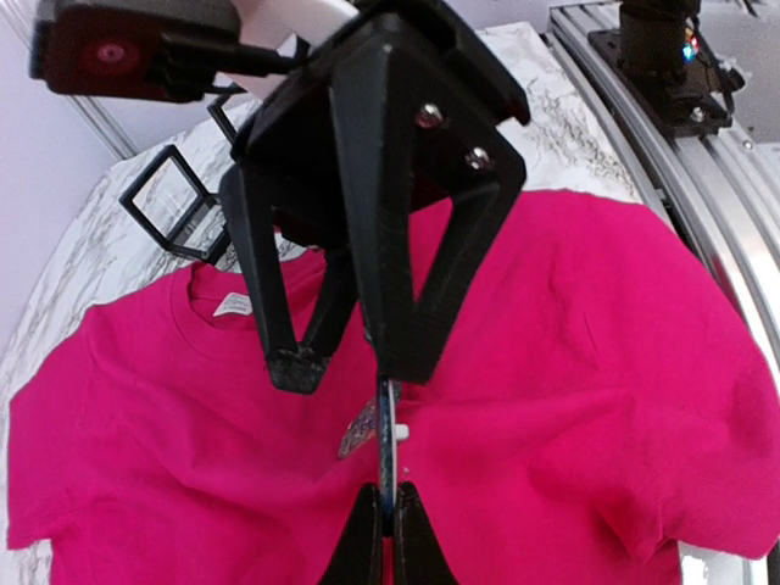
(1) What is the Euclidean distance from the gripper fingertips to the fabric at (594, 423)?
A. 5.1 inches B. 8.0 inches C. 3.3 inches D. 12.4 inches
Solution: C
